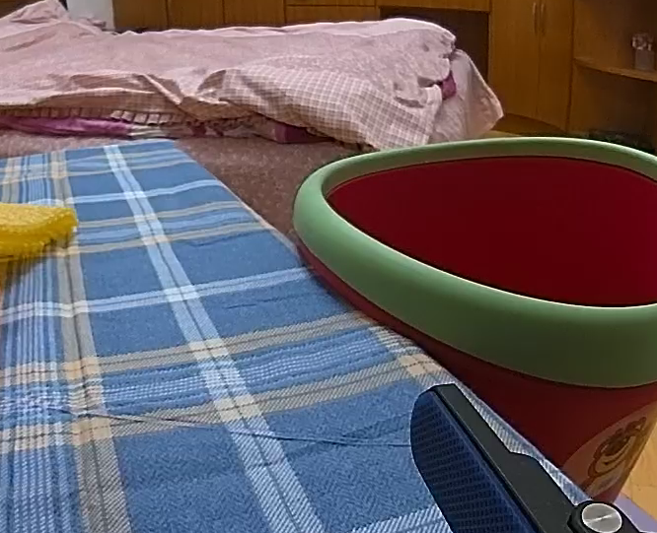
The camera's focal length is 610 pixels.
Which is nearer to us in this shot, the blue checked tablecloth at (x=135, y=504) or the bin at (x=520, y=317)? the blue checked tablecloth
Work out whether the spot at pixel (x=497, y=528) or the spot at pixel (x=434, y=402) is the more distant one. the spot at pixel (x=434, y=402)
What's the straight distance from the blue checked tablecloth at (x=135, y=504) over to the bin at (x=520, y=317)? 5.6 inches
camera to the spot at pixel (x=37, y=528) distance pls 5.3 inches
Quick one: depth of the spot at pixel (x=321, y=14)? 121.7 inches
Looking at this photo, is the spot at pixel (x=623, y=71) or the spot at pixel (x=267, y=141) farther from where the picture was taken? the spot at pixel (x=623, y=71)
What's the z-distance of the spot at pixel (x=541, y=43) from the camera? 106.6 inches
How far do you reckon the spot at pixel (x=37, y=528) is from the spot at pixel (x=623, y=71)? 103.7 inches
